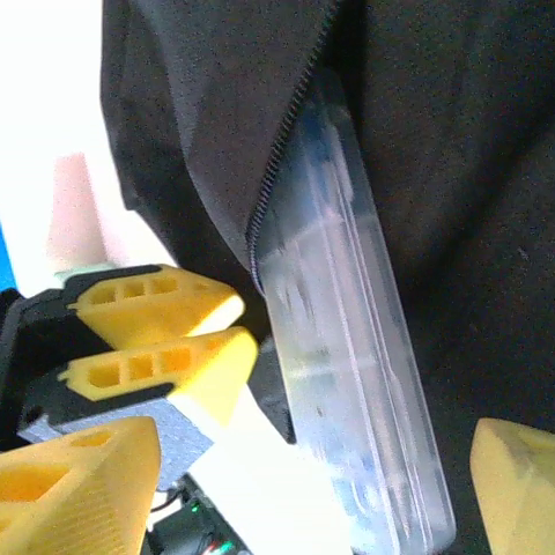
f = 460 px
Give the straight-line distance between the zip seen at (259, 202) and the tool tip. 6.2 cm
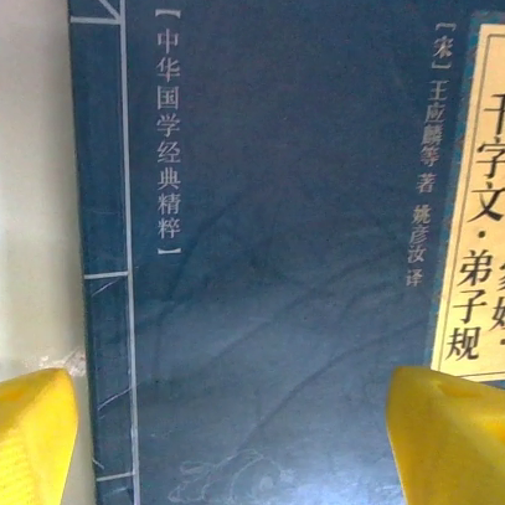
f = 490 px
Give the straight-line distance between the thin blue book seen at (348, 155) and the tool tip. 5.5 cm
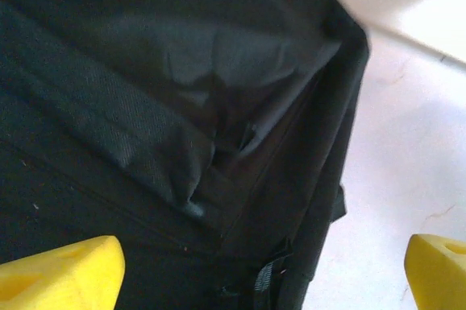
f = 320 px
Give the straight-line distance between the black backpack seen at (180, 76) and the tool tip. 13.4 cm
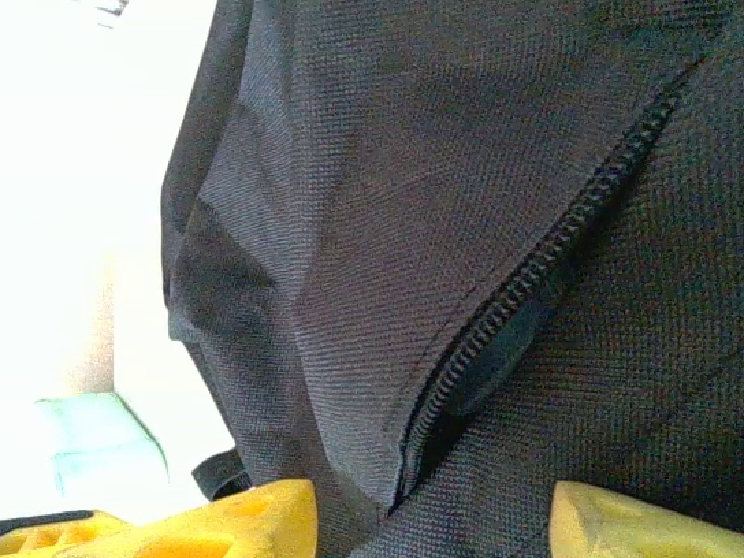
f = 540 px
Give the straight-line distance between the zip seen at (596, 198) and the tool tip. 5.8 cm
